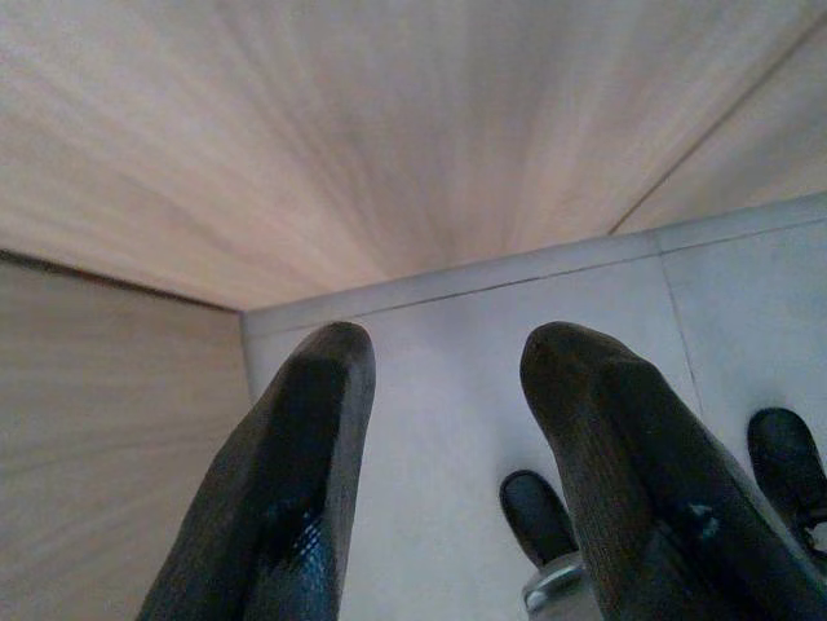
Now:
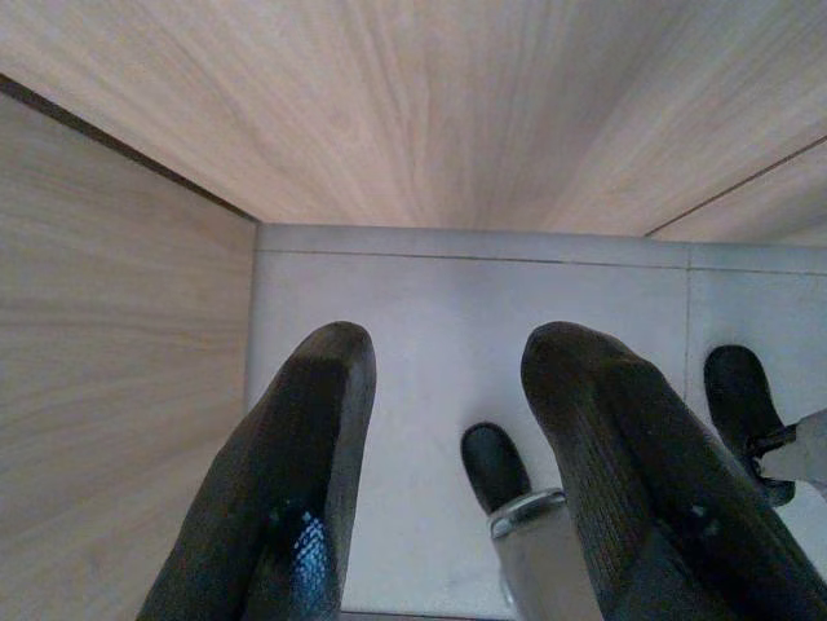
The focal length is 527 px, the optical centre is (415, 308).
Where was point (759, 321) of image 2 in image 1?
[741, 286]
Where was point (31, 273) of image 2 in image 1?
[26, 417]
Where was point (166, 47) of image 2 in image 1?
[108, 178]
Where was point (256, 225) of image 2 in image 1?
[238, 316]
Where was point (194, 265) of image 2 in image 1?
[186, 370]
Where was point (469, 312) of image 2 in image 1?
[463, 347]
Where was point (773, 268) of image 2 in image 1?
[739, 232]
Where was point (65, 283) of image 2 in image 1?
[61, 419]
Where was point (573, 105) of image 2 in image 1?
[495, 136]
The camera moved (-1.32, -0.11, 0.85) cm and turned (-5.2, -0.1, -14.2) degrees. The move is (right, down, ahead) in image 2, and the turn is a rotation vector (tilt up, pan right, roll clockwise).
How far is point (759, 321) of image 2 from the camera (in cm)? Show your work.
In image 1: (741, 286)
Lens distortion: small
With the camera's turn undone = (741, 286) rotated by (5.2, 0.1, 14.2) degrees = (744, 320)
Parallax in x = 744 - 759 = -15 px
Pixels from centre = 744 - 415 = 329 px
Depth = (focal length · move right - pixels from centre · move ahead) / parallax = (527 · (-1.32) - 329 · 0.85) / (-15) = (-695.64 - 279.65) / (-15) = -975.29 / (-15) = 65.0 cm
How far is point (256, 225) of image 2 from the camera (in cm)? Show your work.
In image 1: (238, 316)
Lens distortion: small
With the camera's turn undone = (238, 316) rotated by (5.2, 0.1, 14.2) degrees = (247, 225)
Parallax in x = 247 - 256 = -9 px, too small to triangulate
Depth by eye ≈ 70.3 cm
